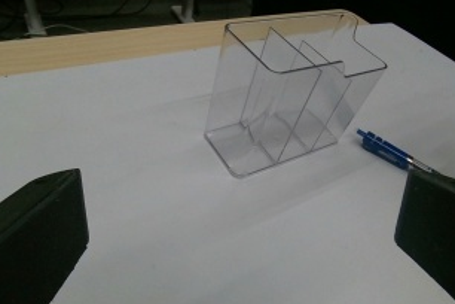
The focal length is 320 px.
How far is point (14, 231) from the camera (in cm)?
6.2
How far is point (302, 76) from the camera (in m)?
0.204
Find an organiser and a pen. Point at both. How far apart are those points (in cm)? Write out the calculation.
Organiser: at (292, 94), depth: about 21.2 cm
Pen: at (387, 151), depth: about 31.3 cm
Offset in the image plane: about 11.9 cm
Depth offset = 31.3 - 21.2 = 10.1 cm
Distance = sqrt(offset in the image plane^2 + depth offset^2) = sqrt(11.9^2 + 10.1^2) = 15.6 cm
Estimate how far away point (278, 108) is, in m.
0.216
